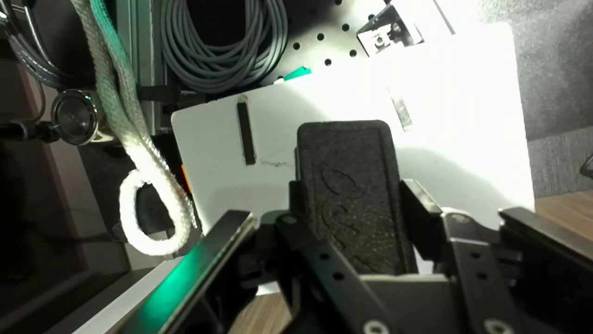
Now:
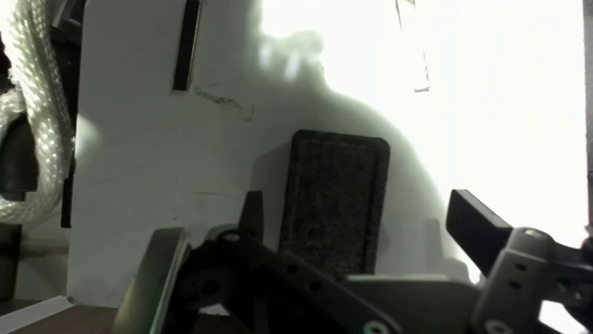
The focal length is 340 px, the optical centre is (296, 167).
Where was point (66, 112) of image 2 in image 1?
[177, 184]
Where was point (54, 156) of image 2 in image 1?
[181, 214]
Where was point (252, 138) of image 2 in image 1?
hidden
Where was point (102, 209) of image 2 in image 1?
hidden
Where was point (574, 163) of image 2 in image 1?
[517, 159]
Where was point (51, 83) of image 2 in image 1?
[165, 172]
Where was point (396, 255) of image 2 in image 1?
hidden
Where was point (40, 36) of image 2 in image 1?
[149, 147]
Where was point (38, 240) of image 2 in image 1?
hidden
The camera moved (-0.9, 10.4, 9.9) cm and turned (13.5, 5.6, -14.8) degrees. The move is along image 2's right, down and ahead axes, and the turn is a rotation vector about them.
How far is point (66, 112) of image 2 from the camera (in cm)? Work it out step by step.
In image 1: (177, 184)
Lens distortion: small
Without the rotation = (177, 184) rotated by (-13.5, -5.6, 14.8) degrees = (123, 230)
Parallax in y = 230 - 112 = 118 px
Pixels from centre = 230 - 167 = 63 px
Depth = (focal length · move down - pixels from centre · move ahead) / parallax = (340 · 10.4 - 63 · 9.9) / 118 = (3536 - 623.7) / 118 = 2912.3 / 118 = 24.7 cm
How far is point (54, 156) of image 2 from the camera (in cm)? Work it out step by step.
In image 1: (181, 214)
Lens distortion: small
Without the rotation = (181, 214) rotated by (-13.5, -5.6, 14.8) degrees = (115, 263)
Parallax in y = 263 - 156 = 107 px
Pixels from centre = 263 - 167 = 96 px
Depth = (focal length · move down - pixels from centre · move ahead) / parallax = (340 · 10.4 - 96 · 9.9) / 107 = (3536 - 950.4) / 107 = 2585.6 / 107 = 24.2 cm
